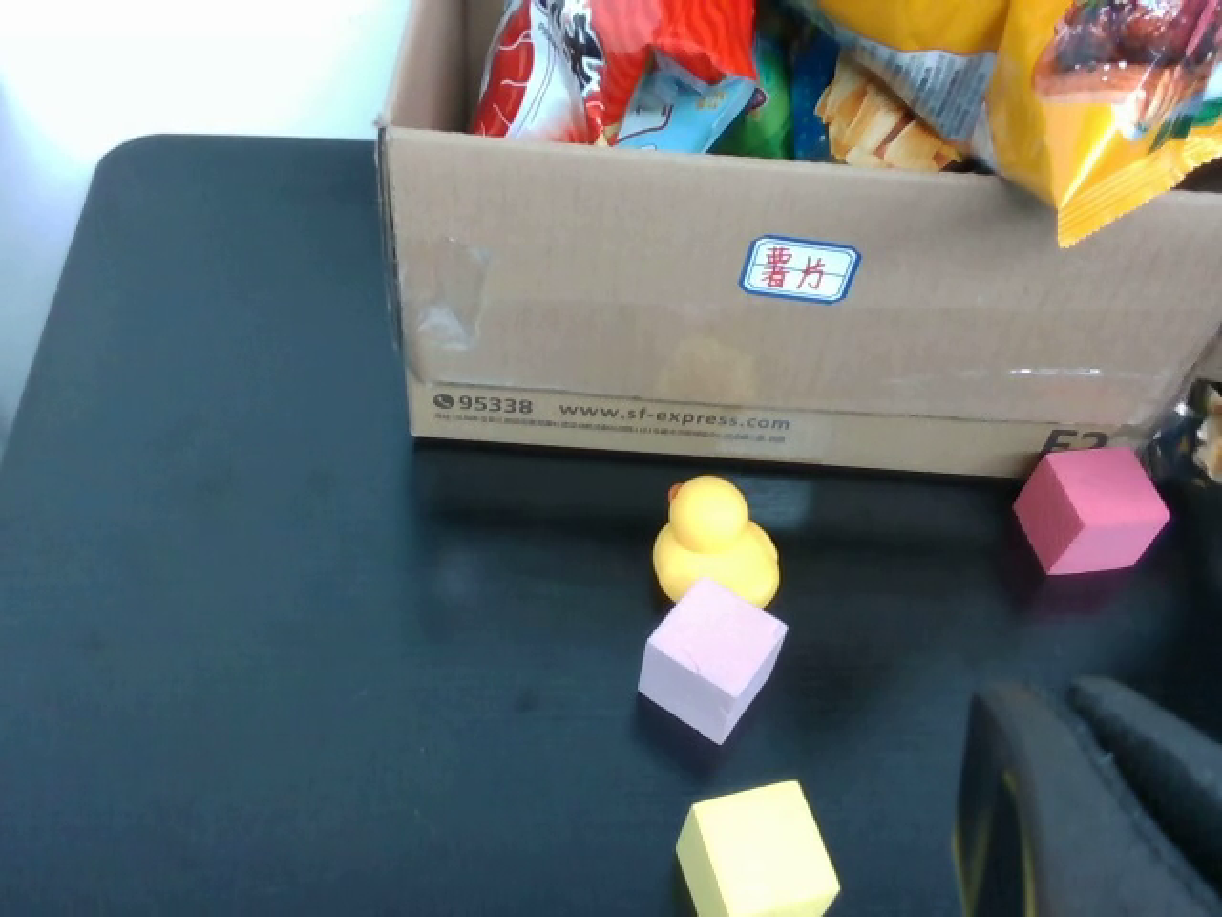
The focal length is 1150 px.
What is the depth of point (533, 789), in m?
0.401
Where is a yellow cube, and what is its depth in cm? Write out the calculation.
Location: (758, 853)
Opposite edges: (682, 876), (823, 843)
Apparent size = √((823 − 682)² + (876 − 843)²) = 145 px
True size ≈ 4.8 cm
Depth = focal length × true size / apparent size = 1150 × 4.8 / 145 = 38.1 cm
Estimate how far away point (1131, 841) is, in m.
0.081
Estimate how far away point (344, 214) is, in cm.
59.9
